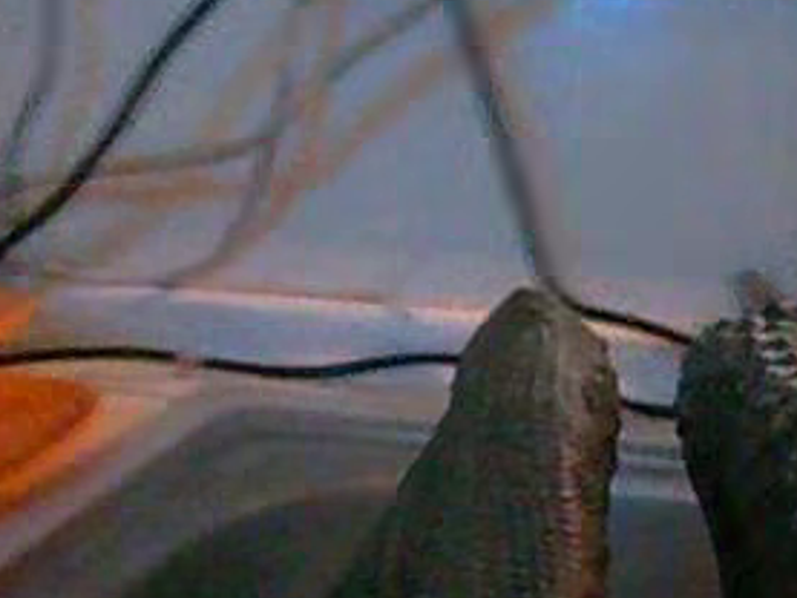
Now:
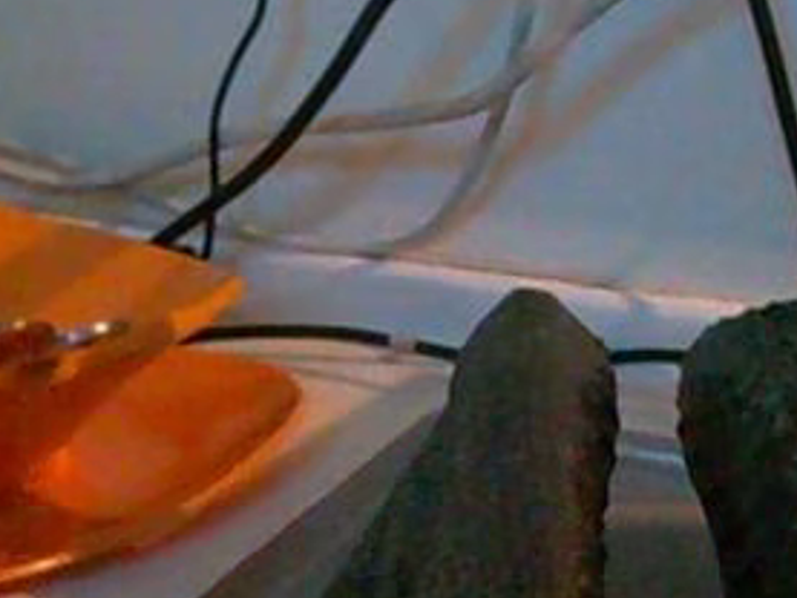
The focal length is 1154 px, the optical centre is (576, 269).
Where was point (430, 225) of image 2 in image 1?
[212, 255]
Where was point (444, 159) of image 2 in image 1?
[222, 196]
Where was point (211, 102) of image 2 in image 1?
[3, 149]
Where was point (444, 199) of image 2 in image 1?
[223, 230]
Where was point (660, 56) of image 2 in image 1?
[405, 101]
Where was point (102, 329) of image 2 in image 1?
out of view
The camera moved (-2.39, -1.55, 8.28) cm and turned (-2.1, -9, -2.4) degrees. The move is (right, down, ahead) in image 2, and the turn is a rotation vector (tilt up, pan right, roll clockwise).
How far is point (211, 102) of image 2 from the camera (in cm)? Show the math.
Match in image 1: (3, 149)
Lens distortion: small
Corrected for the turn = (3, 149) rotated by (2.1, 9, 2.4) degrees = (218, 96)
Shift in x = 218 - 211 = 7 px, too small to triangulate
Estimated depth ≈ 49.3 cm
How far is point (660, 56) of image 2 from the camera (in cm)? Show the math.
Match in image 1: (405, 101)
Lens distortion: small
Corrected for the turn = (405, 101) rotated by (2.1, 9, 2.4) degrees = (595, 56)
Shift in x = 595 - 660 = -65 px
Pixels from centre = 595 - 576 = 19 px
Depth = (focal length × move right - pixels from centre × move ahead) / shift = (1154 × (-2.39) - 19 × 8.28) / (-65) = (-2758.06 - 157.32) / (-65) = -2915.38 / (-65) = 44.9 cm
